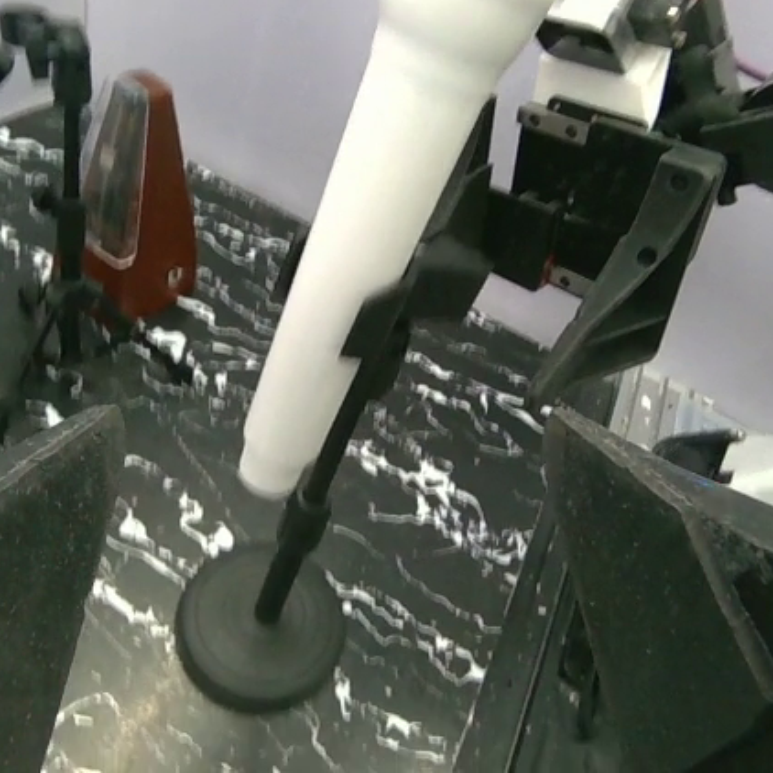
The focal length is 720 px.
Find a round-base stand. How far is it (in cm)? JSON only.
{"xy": [251, 667], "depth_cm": 43.1}
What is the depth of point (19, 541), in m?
0.102
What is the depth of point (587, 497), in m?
0.126
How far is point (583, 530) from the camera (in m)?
0.128
